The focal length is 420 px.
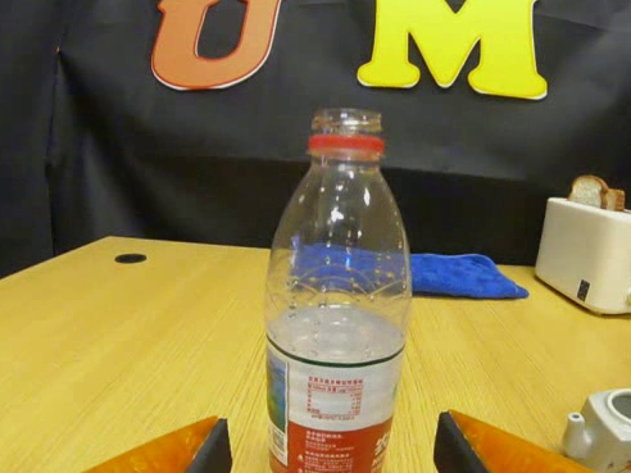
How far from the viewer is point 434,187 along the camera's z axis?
641mm

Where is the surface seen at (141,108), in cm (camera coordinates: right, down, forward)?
(-33.1, -27.9, 69.7)

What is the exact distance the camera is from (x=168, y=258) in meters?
0.626

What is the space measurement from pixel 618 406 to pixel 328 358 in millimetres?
192

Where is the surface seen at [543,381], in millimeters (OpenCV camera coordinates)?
(195, 139, 292)

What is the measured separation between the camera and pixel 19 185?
66.9 cm

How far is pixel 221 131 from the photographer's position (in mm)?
679

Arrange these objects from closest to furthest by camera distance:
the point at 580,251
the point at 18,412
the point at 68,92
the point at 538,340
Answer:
1. the point at 18,412
2. the point at 538,340
3. the point at 580,251
4. the point at 68,92

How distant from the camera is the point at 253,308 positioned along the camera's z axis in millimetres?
444

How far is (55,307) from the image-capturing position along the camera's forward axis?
0.398m

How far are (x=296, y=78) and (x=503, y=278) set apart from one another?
19.18 inches

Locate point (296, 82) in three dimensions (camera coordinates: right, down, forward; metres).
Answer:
(-0.034, -0.294, 0.645)

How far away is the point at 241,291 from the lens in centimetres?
50.0

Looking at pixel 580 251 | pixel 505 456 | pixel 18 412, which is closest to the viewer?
pixel 505 456

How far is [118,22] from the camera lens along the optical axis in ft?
2.212

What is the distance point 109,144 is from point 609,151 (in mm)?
946

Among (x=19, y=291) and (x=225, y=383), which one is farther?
(x=19, y=291)

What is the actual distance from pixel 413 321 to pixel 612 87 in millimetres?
621

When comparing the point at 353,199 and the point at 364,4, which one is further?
the point at 364,4

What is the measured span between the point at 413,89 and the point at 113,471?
667mm

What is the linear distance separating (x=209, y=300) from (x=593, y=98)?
0.728m

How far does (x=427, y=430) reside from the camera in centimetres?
23.8
